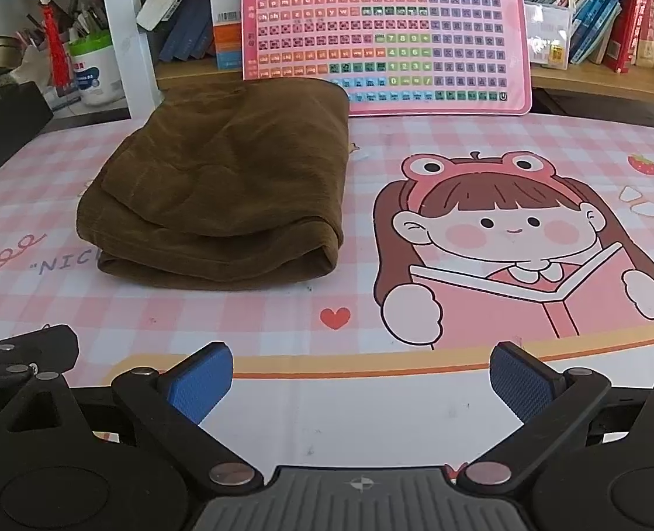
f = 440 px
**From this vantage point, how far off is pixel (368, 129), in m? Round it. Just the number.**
0.41

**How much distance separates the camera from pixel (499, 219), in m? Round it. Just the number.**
0.29

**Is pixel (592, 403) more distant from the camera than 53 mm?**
Yes

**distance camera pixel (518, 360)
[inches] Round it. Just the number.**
4

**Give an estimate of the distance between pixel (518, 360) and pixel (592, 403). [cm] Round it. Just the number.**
4

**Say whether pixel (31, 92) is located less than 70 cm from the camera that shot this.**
Yes

